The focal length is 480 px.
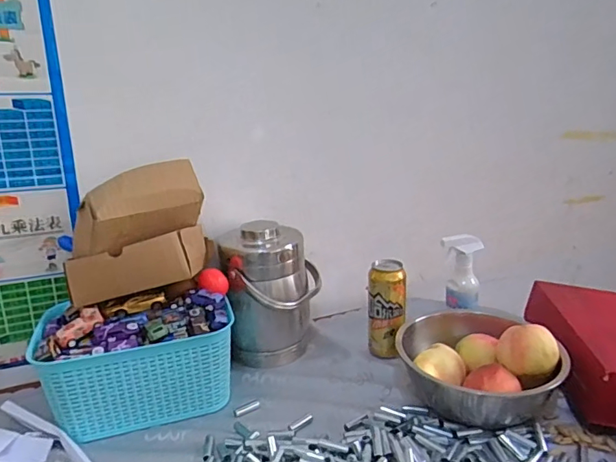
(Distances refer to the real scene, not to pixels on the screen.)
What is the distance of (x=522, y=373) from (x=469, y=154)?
0.598 metres

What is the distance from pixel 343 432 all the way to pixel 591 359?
355mm

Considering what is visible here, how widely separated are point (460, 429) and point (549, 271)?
848 millimetres

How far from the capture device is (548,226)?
130.2 centimetres

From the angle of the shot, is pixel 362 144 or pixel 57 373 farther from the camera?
pixel 362 144

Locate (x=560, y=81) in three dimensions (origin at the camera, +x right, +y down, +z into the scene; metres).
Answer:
(0.665, -0.394, 1.270)

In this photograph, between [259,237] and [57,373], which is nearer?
[57,373]

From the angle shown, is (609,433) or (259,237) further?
(259,237)

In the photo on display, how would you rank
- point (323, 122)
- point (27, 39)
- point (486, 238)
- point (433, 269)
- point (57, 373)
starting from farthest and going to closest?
point (486, 238) → point (433, 269) → point (323, 122) → point (27, 39) → point (57, 373)

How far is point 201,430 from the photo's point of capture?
686mm

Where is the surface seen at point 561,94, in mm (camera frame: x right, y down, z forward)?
(678, -366, 1291)

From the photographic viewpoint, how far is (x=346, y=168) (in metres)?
1.028

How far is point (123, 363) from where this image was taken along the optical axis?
0.655 m

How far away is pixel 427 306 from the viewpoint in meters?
1.031

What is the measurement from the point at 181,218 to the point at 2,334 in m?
0.367

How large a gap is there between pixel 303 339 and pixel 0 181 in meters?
0.565

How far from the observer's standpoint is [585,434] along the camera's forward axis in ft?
2.161

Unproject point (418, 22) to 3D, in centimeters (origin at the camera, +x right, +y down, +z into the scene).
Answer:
(22.3, -42.3, 98.0)

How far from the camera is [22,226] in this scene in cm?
77.3

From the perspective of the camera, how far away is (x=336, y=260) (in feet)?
3.387

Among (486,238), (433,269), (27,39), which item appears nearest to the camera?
(27,39)

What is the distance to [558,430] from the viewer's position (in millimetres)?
659

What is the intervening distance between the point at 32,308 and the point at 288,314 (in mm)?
432
